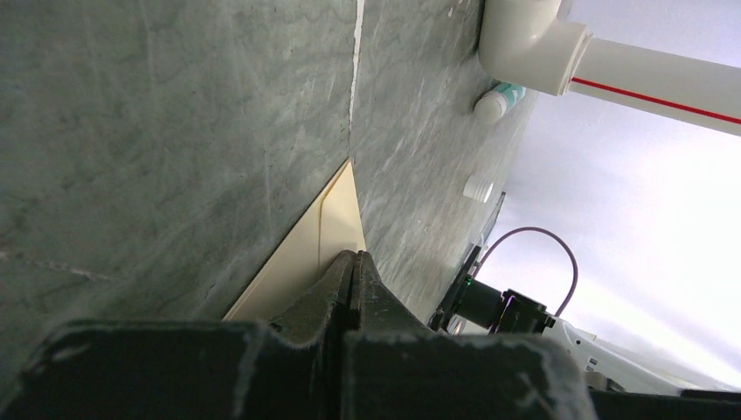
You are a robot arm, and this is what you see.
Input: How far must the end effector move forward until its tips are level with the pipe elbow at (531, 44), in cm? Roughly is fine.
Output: 9 centimeters
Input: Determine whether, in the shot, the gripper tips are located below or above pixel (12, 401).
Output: above
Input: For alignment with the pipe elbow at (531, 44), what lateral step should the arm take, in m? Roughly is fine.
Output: right: 0.08 meters
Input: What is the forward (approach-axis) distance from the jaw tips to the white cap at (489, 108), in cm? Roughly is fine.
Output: 12 centimeters
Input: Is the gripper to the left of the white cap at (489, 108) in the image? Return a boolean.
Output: true
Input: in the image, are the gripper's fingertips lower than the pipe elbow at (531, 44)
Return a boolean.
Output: true
